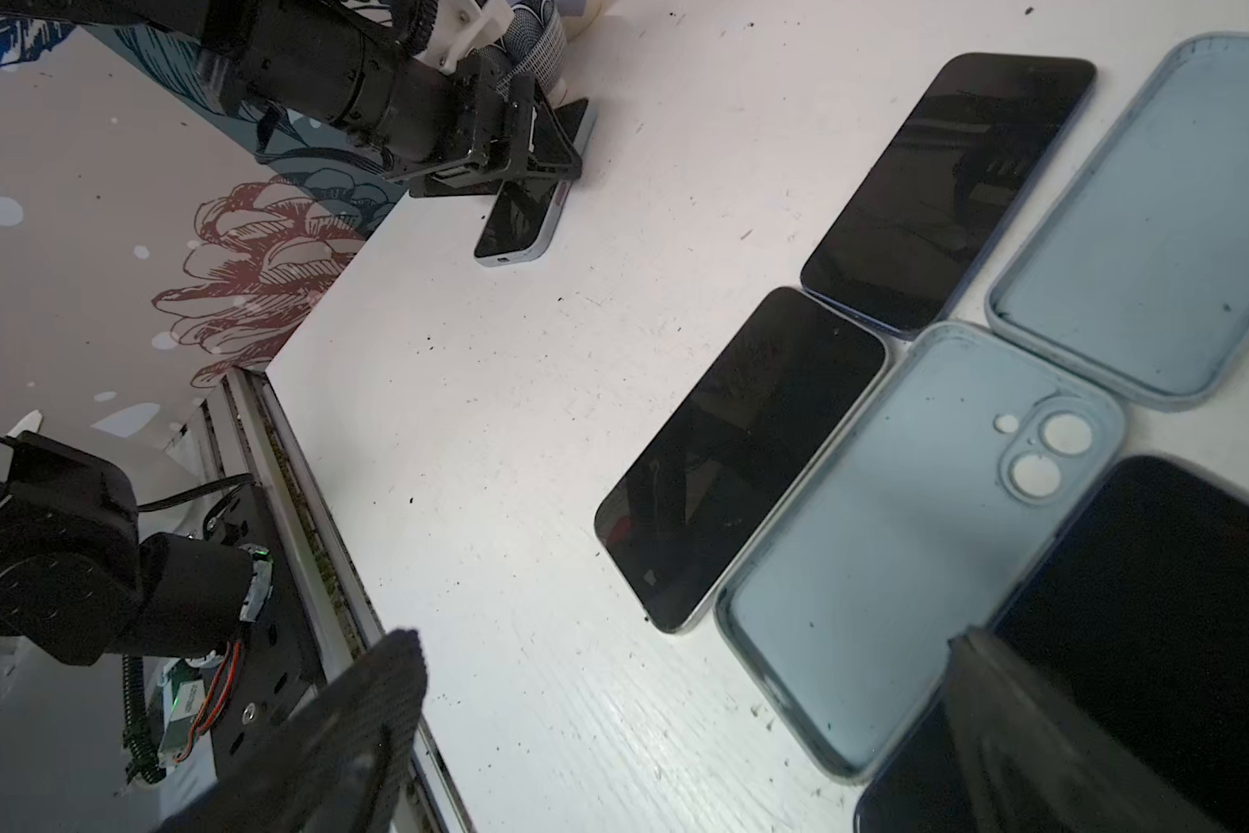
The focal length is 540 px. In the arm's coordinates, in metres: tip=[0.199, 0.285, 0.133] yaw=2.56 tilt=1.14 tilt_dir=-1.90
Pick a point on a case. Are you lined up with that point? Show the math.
Case: at (1194, 213)
Going straight down, the gripper lands at: (849, 695)
Offset right in the image ≈ 0.154 m
Offset up in the image ≈ 0.139 m
Image right, in the arm's axes = (cos(yaw), sin(yaw)) = (cos(2.56), sin(2.56)) = (-0.836, 0.549)
Image up, in the arm's axes = (-sin(yaw), cos(yaw)) = (-0.549, -0.836)
Move = offset right × image right + offset up × image up = 0.154 × (-0.836, 0.549) + 0.139 × (-0.549, -0.836) = (-0.205, -0.032) m
Target = tip + move = (0.199, 0.285) + (-0.205, -0.032) = (-0.006, 0.253) m
Length of the move = √((-0.205)² + (-0.032)²) = 0.207 m
Lined up (within 0.02 m)? 0.207 ≥ 0.02, so no
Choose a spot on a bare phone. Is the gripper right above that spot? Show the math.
Bare phone: at (528, 203)
Going straight down, the gripper lands at: (849, 695)
Offset right in the image ≈ -0.187 m
Offset up in the image ≈ 0.310 m
Image right, in the arm's axes = (cos(yaw), sin(yaw)) = (cos(2.56), sin(2.56)) = (-0.836, 0.549)
Image up, in the arm's axes = (-sin(yaw), cos(yaw)) = (-0.549, -0.836)
Move = offset right × image right + offset up × image up = -0.187 × (-0.836, 0.549) + 0.310 × (-0.549, -0.836) = (-0.014, -0.362) m
Target = tip + move = (0.199, 0.285) + (-0.014, -0.362) = (0.185, -0.077) m
Length of the move = √((-0.014)² + (-0.362)²) = 0.362 m
Lined up (within 0.02 m)? 0.362 ≥ 0.02, so no
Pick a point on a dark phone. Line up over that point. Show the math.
Dark phone: at (898, 252)
Going straight down, the gripper lands at: (849, 695)
Offset right in the image ≈ 0.054 m
Offset up in the image ≈ 0.161 m
Image right, in the arm's axes = (cos(yaw), sin(yaw)) = (cos(2.56), sin(2.56)) = (-0.836, 0.549)
Image up, in the arm's axes = (-sin(yaw), cos(yaw)) = (-0.549, -0.836)
Move = offset right × image right + offset up × image up = 0.054 × (-0.836, 0.549) + 0.161 × (-0.549, -0.836) = (-0.134, -0.105) m
Target = tip + move = (0.199, 0.285) + (-0.134, -0.105) = (0.065, 0.180) m
Length of the move = √((-0.134)² + (-0.105)²) = 0.170 m
Lined up to begin with (within 0.02 m)? 0.170 ≥ 0.02, so no
